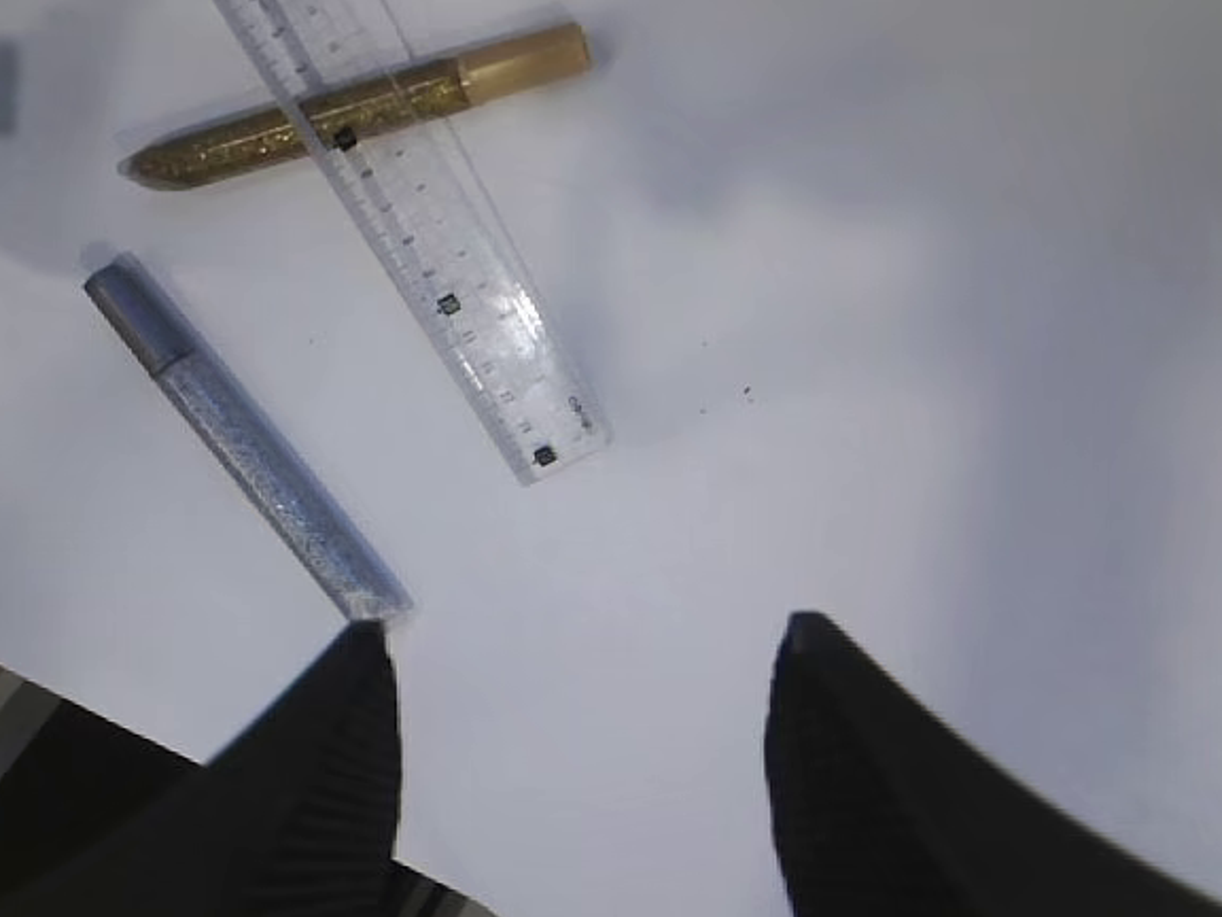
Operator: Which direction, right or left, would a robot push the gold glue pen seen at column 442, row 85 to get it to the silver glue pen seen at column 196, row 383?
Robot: left
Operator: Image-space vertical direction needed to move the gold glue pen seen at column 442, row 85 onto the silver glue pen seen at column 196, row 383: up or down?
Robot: down
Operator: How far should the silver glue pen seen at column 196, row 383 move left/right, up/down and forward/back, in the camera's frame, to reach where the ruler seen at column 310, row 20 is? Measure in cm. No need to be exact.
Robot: 4 cm to the right, 9 cm up and 2 cm back
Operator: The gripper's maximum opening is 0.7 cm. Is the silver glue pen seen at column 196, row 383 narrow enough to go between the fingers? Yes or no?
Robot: no
